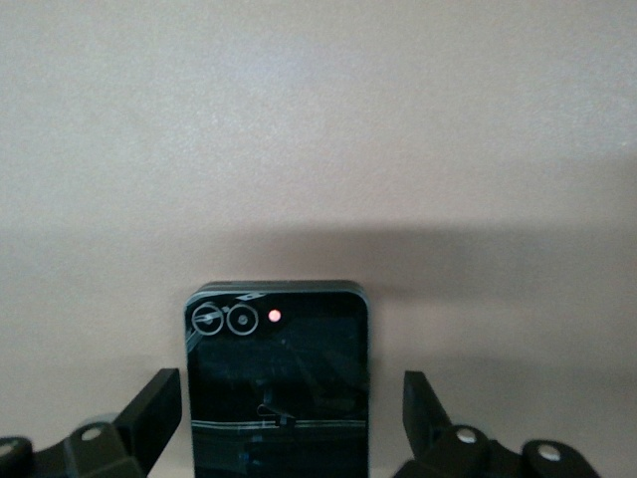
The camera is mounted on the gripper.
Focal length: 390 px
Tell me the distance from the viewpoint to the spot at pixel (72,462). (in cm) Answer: It's 9.6 centimeters away.
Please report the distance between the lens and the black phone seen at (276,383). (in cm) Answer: Close to 14.9 centimeters.
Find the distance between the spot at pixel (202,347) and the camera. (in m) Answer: About 0.147 meters from the camera.
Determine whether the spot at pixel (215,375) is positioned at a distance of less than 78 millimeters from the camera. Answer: no
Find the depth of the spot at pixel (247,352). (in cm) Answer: 14.8 centimeters.
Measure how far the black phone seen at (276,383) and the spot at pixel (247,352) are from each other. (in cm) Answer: About 1.7 centimeters.
